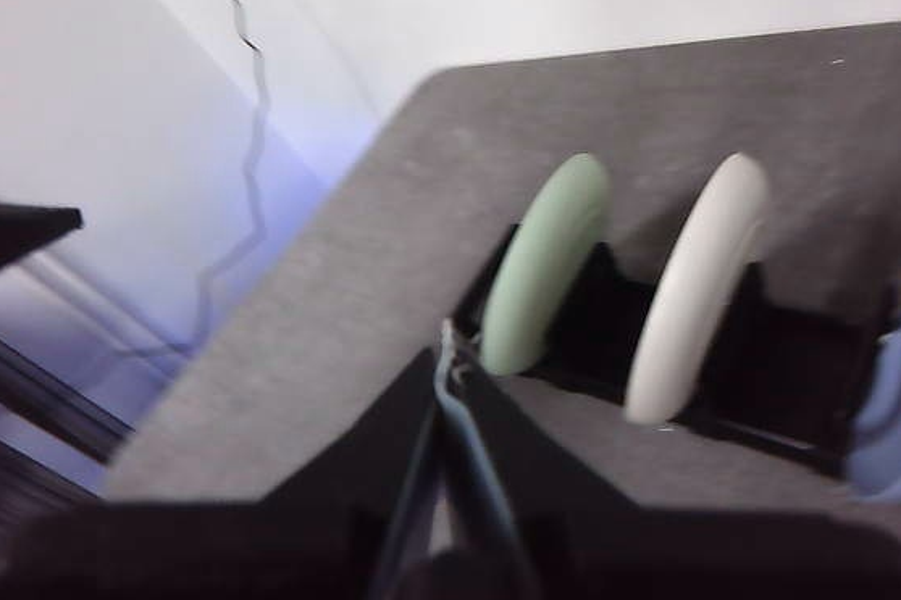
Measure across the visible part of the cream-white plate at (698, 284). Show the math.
True span ≈ 19.0 cm
Opposite edges: (638, 423), (753, 158)
Span in pixels = sqrt((753 - 638)^2 + (423 - 158)^2) = 289 px
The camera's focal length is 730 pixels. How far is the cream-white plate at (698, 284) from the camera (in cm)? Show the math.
Depth = focal length * true span / span in pixels = 730 * 19.0 / 289 = 48.0 cm
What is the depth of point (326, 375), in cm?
82.1
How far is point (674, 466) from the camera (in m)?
0.546
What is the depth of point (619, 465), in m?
0.570
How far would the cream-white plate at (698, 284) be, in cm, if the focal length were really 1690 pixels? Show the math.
Depth = focal length * true span / span in pixels = 1690 * 19.0 / 289 = 111.1 cm
